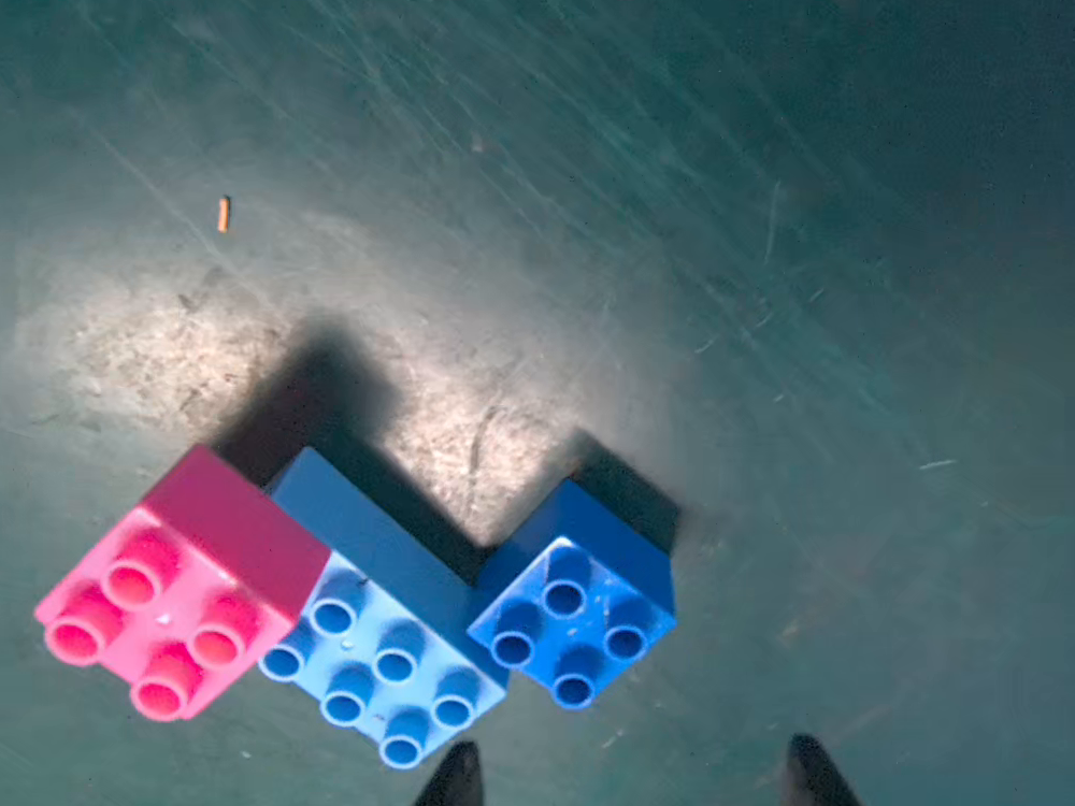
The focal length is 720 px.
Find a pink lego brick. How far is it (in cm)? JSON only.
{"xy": [190, 590], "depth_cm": 11.9}
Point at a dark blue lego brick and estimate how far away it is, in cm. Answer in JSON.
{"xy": [577, 586], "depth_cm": 14.3}
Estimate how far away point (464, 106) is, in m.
0.129
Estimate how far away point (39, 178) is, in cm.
13.2
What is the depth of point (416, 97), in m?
0.128
